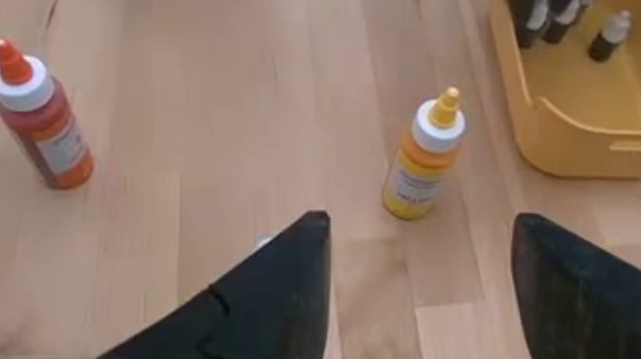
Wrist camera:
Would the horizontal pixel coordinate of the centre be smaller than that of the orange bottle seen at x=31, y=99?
no
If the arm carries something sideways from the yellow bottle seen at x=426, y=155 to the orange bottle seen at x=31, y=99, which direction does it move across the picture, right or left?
left
